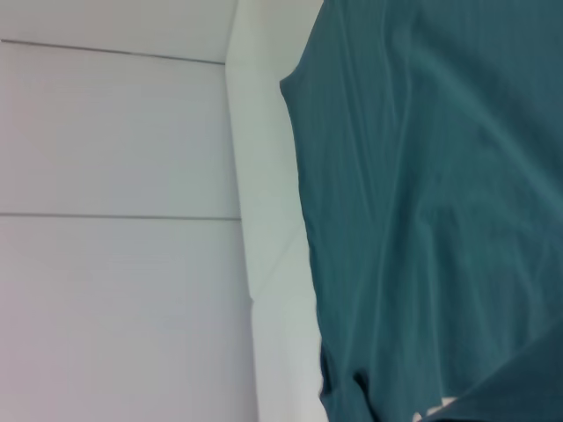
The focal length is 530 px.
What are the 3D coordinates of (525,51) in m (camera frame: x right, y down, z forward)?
(0.134, -0.091, 0.301)

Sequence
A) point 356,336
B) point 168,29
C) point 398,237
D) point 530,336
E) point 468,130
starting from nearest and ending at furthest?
point 530,336 < point 468,130 < point 398,237 < point 356,336 < point 168,29

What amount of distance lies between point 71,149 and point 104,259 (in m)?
0.246

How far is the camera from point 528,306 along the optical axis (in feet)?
0.966

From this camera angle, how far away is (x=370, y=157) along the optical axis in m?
0.489

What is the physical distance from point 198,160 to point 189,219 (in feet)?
0.456

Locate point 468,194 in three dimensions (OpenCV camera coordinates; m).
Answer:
(0.118, -0.012, 0.347)

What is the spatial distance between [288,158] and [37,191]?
1.773 ft

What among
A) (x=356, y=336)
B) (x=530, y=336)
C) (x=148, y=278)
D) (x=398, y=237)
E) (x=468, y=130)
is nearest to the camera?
(x=530, y=336)

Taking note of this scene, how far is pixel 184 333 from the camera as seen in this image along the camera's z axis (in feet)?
3.140

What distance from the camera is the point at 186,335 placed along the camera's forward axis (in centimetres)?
95.7

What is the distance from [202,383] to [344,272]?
496 mm

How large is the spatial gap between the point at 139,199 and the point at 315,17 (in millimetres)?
560

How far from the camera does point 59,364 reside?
35.06 inches

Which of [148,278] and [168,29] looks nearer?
[148,278]

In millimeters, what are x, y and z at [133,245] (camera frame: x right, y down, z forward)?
(-289, 61, 1007)

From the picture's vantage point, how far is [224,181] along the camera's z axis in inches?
43.69

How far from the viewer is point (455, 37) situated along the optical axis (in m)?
0.366

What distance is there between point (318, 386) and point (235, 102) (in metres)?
0.677

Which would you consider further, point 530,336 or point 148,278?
point 148,278

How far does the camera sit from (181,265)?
101.0 centimetres

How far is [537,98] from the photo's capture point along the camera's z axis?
290 mm

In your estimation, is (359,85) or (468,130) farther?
(359,85)
